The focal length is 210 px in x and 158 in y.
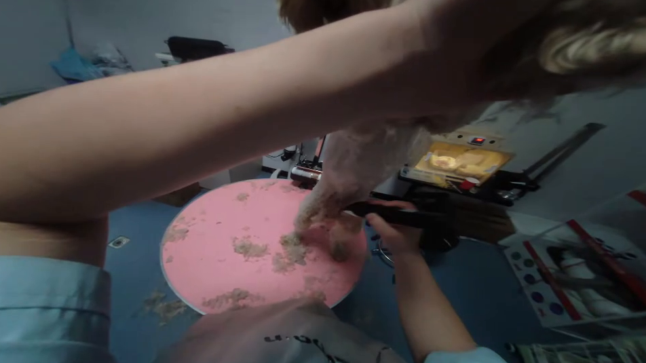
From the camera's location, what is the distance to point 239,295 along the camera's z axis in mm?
571

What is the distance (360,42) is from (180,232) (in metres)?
0.865

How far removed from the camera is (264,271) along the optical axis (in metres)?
0.642

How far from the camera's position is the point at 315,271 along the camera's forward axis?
681mm

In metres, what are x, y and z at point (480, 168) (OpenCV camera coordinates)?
(0.925, -0.108, 1.406)

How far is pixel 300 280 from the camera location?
646mm

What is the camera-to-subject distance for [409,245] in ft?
1.195

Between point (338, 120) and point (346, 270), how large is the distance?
73.1 cm

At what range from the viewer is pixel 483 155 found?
1372mm

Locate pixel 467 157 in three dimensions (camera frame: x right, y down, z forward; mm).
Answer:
(857, -192, 1415)

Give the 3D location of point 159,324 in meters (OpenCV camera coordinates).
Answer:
(-0.881, 1.022, 1.058)

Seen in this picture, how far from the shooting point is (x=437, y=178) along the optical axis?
1.368 meters

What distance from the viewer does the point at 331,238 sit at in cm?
73.6

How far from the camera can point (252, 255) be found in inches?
26.37
